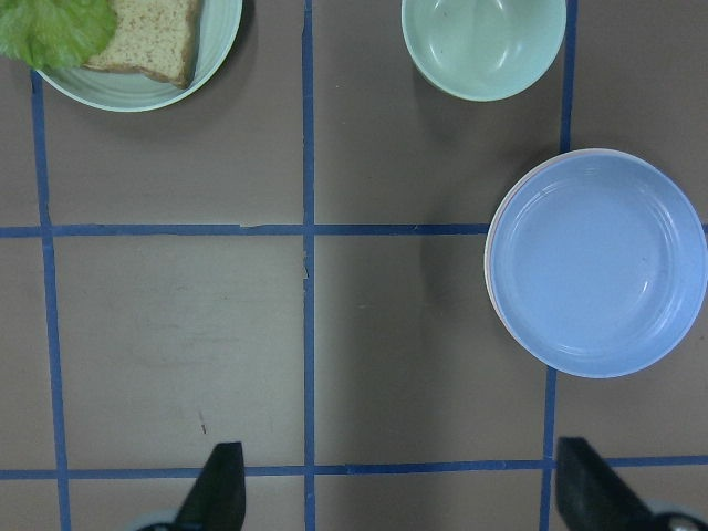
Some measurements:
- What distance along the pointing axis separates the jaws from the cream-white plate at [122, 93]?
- 31.1cm
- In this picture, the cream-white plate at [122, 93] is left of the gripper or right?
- left
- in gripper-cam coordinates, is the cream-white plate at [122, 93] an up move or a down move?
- up
